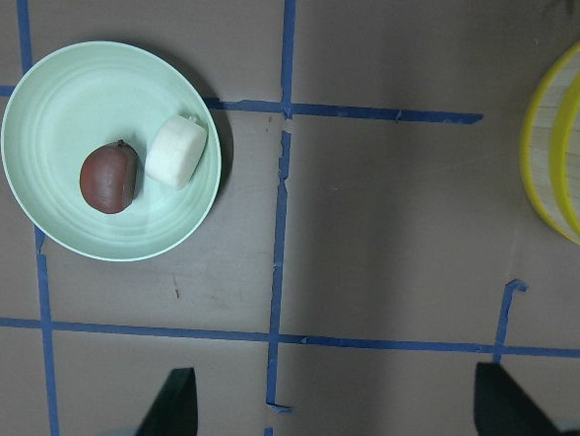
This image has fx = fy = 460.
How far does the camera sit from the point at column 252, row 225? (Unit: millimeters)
457 mm
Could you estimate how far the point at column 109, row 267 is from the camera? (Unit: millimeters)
471 mm
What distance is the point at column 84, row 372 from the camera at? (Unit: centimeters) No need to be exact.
50 cm
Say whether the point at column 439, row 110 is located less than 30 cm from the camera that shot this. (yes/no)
no
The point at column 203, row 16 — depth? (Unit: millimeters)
407 mm
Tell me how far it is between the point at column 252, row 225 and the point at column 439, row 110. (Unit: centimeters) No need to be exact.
21 cm
